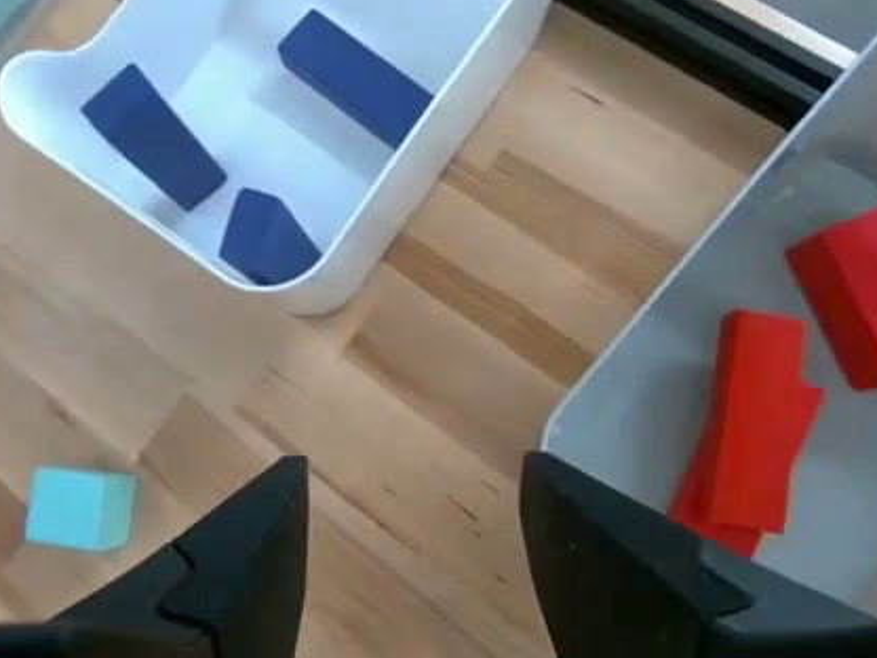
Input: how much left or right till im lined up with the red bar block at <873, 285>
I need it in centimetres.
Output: 17.1 cm right or so.
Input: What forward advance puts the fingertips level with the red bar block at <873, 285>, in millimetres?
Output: 139 mm ahead.
